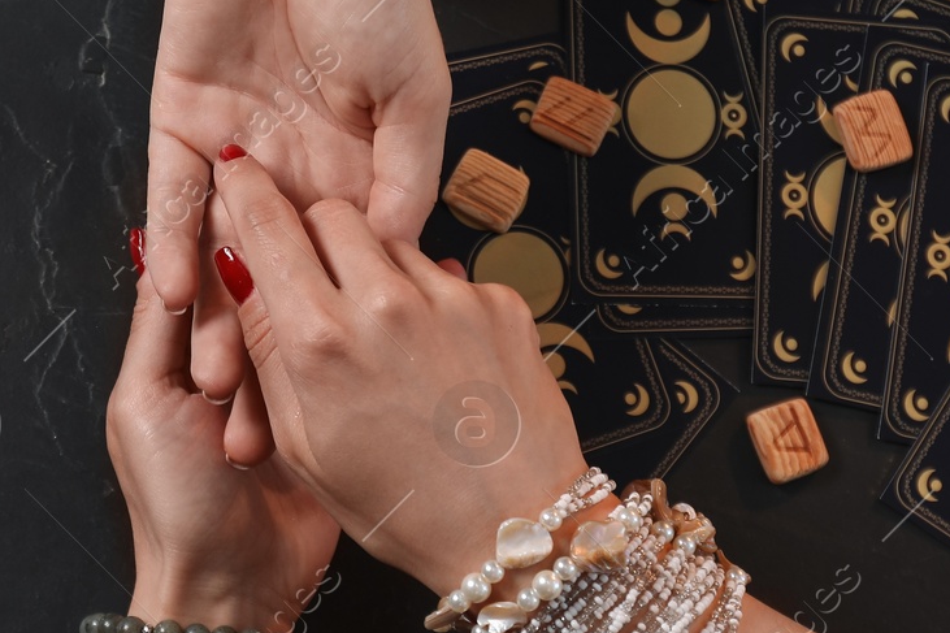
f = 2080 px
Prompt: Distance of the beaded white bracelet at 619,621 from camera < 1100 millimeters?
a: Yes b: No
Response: a

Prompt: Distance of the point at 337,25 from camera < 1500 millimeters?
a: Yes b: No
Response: a

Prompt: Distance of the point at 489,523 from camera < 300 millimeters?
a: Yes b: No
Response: b

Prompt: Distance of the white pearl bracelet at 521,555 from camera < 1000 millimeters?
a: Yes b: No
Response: a

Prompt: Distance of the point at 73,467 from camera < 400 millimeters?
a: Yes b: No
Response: b

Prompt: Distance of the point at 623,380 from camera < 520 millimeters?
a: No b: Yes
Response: a

